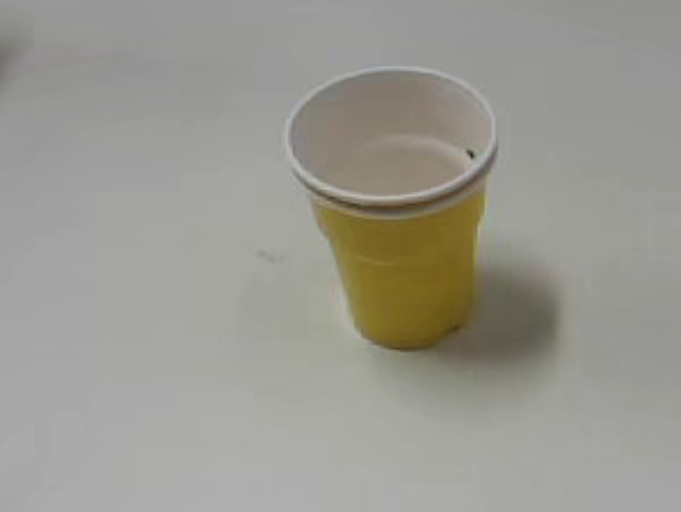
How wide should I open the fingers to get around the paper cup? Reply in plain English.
The width across the paper cup works out to 5.8 centimetres.
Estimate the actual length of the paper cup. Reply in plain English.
A ruler laid along the paper cup would read about 9.6 centimetres.
